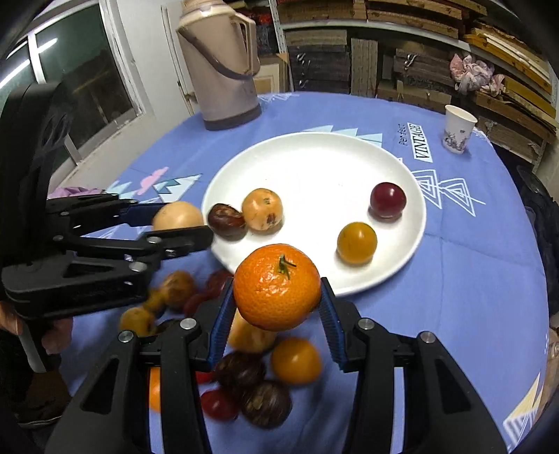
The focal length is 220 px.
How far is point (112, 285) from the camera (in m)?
0.07
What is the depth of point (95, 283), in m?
0.06
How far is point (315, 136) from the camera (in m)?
0.31
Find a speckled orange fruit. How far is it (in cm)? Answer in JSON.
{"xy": [276, 284], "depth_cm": 9.3}
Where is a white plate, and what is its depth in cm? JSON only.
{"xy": [323, 175], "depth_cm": 28.5}
